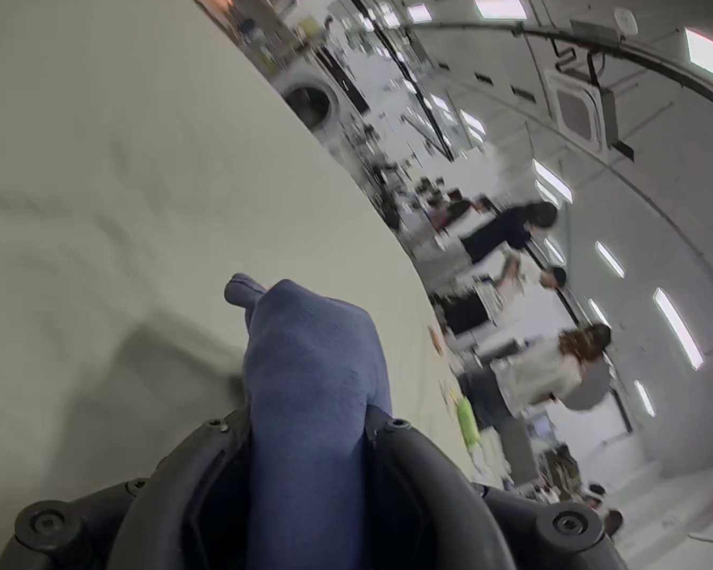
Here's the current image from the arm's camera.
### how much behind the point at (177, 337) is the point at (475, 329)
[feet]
8.7

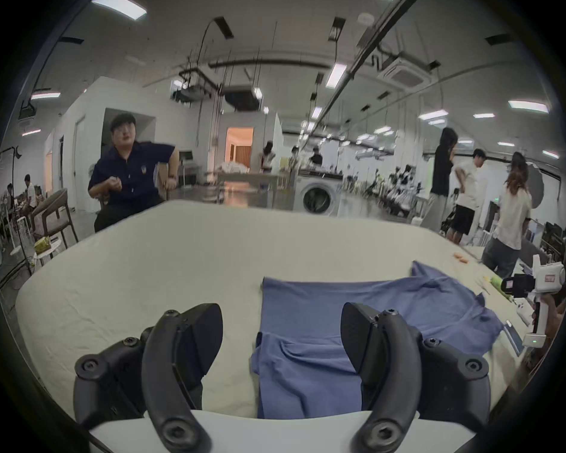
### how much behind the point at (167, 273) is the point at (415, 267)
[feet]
0.3

